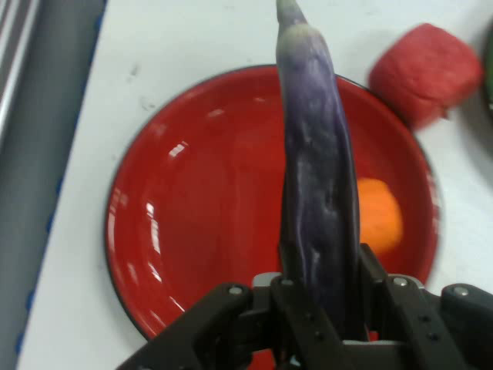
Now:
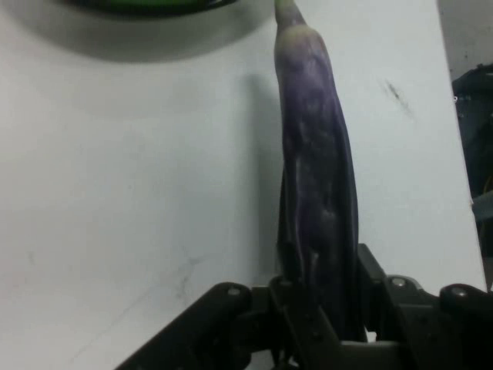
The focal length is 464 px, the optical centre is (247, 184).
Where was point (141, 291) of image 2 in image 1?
out of view
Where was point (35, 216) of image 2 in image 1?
out of view
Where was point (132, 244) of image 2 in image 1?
out of view
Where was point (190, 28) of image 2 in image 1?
out of view
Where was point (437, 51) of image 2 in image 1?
out of view
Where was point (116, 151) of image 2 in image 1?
out of view
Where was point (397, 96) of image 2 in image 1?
out of view
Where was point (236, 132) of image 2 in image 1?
out of view
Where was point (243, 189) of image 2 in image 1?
out of view
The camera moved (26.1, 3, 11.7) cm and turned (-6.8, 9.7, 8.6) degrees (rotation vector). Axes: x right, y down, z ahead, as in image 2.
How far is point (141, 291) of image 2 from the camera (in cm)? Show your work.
In image 1: out of view, so can't triangulate
Depth by eye ≈ 23.2 cm
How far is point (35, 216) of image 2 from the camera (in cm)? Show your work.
In image 1: out of view, so can't triangulate
Depth by eye ≈ 23.6 cm
